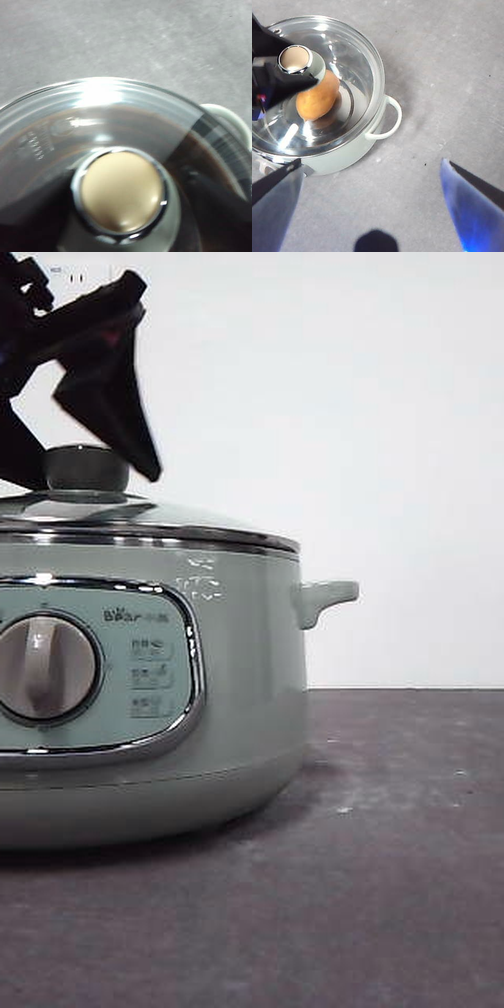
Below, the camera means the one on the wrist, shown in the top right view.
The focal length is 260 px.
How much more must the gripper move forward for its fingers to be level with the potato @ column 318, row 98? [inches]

10.8 in

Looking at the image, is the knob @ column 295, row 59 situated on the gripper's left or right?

left

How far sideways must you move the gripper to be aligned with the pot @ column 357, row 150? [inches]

left by 0.9 in

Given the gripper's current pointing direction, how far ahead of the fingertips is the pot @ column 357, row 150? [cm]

23.5 cm

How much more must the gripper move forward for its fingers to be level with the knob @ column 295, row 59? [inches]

8.6 in

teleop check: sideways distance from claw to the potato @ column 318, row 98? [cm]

left by 8.6 cm

